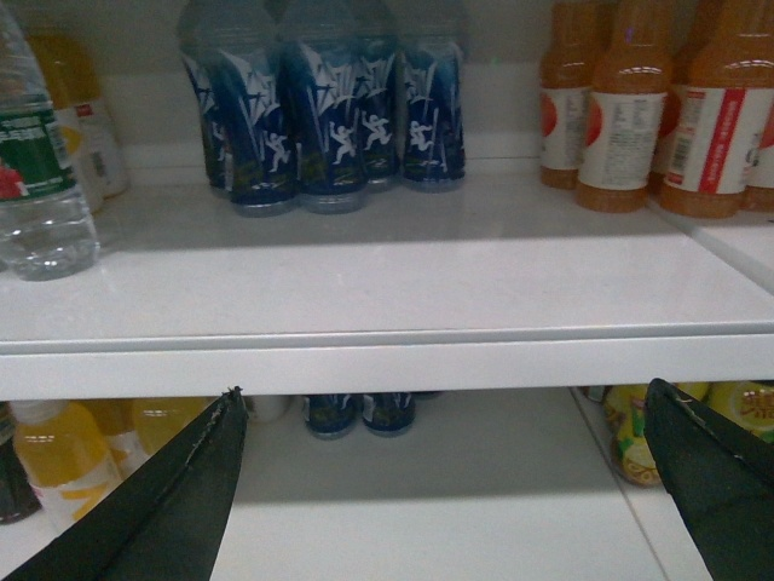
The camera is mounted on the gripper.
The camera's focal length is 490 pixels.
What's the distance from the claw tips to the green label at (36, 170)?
About 14.2 in.
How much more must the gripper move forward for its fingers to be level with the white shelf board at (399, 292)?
About 8.6 in.
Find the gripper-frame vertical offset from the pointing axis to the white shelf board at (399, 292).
3.7 in down.
